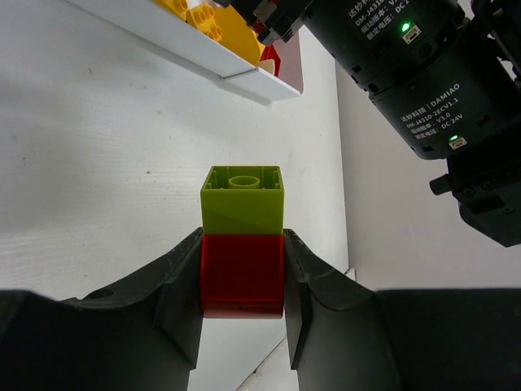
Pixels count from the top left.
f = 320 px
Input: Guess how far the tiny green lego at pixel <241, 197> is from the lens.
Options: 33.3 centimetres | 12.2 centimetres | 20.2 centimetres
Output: 12.2 centimetres
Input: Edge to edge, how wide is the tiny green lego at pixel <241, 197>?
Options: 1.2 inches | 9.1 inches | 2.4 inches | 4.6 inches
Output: 1.2 inches
